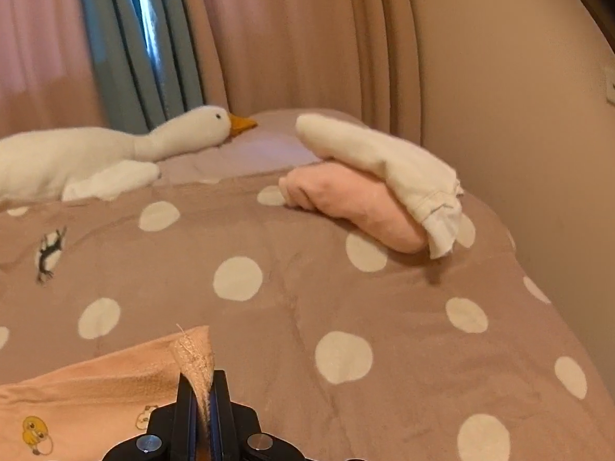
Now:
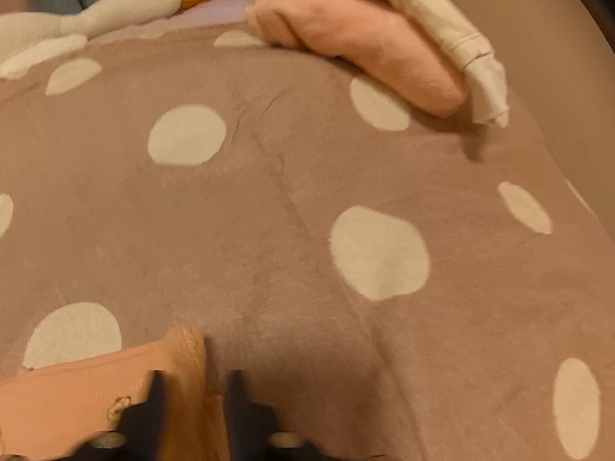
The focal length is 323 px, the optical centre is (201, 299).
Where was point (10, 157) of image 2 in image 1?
[115, 273]
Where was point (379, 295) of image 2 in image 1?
[338, 381]
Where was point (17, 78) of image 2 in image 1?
[110, 201]
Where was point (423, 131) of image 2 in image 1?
[396, 267]
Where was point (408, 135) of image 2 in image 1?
[383, 272]
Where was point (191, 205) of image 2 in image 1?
[240, 328]
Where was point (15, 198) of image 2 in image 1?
[121, 305]
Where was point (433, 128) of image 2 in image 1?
[405, 263]
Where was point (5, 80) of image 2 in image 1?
[99, 200]
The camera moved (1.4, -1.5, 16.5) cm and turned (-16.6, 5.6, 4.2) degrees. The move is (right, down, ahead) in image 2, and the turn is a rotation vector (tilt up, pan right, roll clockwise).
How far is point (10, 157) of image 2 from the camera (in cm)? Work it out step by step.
Match in image 1: (115, 273)
Lens distortion: too large to triangulate
Depth ~ 26.5 cm
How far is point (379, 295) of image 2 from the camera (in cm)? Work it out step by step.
Match in image 1: (338, 381)
Lens distortion: too large to triangulate
Depth ~ 15.6 cm
